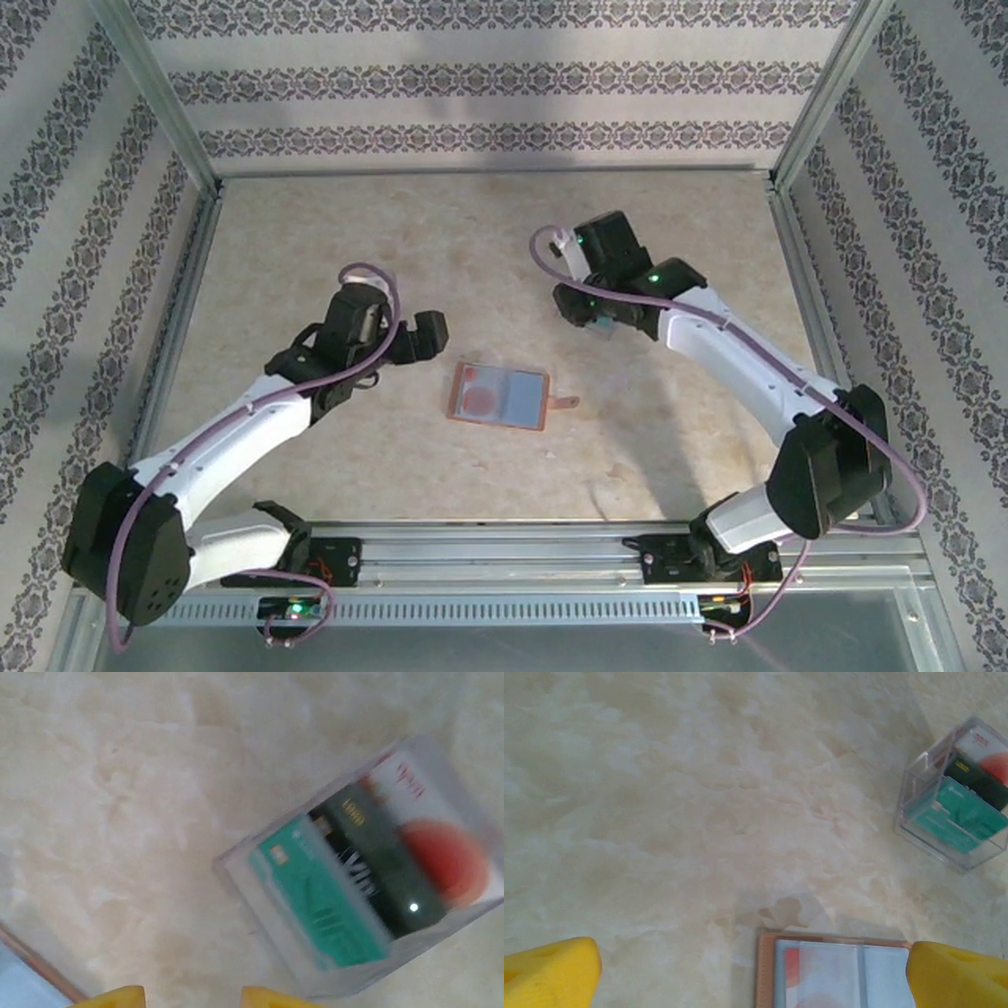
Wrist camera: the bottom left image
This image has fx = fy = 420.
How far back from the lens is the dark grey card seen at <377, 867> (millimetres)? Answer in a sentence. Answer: Measured from the camera, the dark grey card seen at <377, 867> is 226 millimetres away.
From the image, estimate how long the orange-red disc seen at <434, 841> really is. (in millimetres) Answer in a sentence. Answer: The overall length of the orange-red disc seen at <434, 841> works out to 46 millimetres.
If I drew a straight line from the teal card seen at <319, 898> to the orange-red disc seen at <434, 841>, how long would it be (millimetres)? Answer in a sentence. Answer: The segment joining the teal card seen at <319, 898> and the orange-red disc seen at <434, 841> has a length of 67 millimetres.
